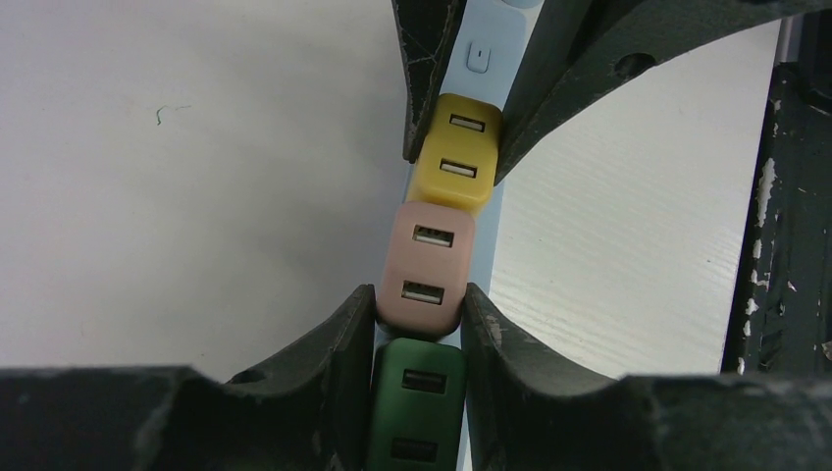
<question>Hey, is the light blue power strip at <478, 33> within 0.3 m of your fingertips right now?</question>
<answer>yes</answer>
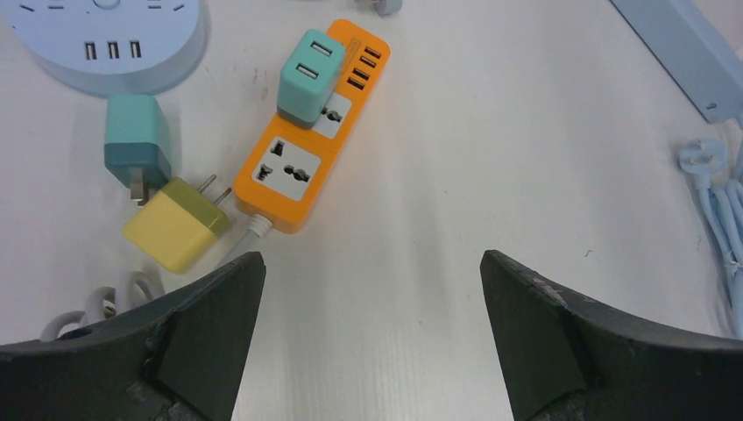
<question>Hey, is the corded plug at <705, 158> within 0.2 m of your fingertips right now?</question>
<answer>no</answer>
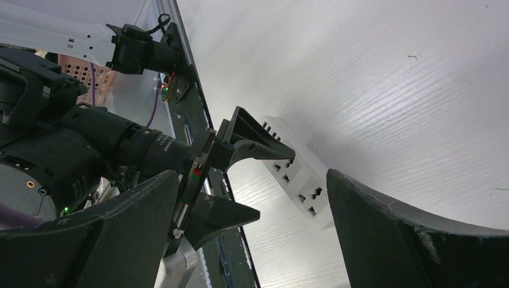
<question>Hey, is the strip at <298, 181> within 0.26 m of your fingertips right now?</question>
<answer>yes</answer>
